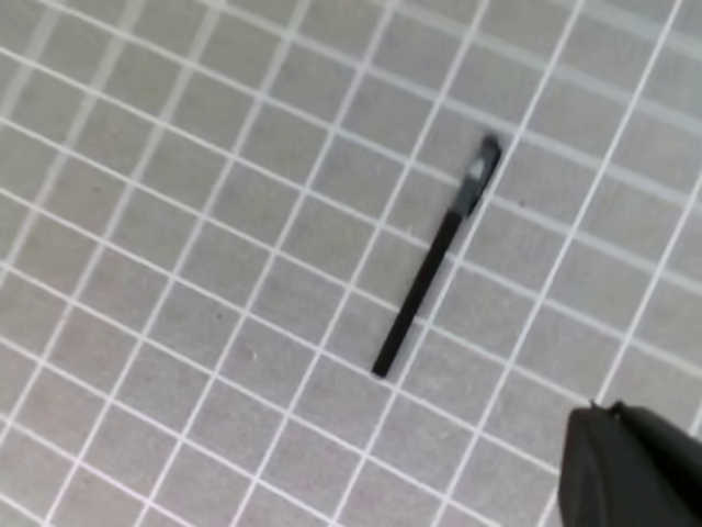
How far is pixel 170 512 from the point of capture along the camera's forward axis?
0.376 meters

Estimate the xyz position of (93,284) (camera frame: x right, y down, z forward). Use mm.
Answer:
(-145, 1, 396)

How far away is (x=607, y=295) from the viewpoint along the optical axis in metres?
0.360

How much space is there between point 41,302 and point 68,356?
0.121 ft

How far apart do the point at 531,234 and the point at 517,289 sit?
3.1cm

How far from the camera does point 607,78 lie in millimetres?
372

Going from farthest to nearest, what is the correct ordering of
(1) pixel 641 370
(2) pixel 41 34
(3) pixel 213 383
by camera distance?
(2) pixel 41 34 → (3) pixel 213 383 → (1) pixel 641 370

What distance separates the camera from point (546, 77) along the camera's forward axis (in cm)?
37.7

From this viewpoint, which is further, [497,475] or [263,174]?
[263,174]

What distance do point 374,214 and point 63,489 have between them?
0.778ft

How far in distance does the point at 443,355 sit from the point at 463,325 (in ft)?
0.064

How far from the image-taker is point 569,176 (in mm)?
370

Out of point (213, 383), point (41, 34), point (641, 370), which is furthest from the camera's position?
point (41, 34)

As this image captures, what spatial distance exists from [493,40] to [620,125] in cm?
8.6

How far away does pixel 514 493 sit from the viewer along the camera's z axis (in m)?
0.354

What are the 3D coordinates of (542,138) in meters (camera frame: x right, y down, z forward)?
(0.113, -0.080, 0.374)

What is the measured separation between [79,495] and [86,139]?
20.9cm

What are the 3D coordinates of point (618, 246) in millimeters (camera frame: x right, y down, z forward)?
(150, -20, 362)

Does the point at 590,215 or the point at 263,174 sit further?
the point at 263,174

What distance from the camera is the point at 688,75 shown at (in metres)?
0.367

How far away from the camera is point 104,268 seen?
397 mm

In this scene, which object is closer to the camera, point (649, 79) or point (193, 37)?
point (649, 79)

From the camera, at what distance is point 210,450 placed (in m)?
0.377
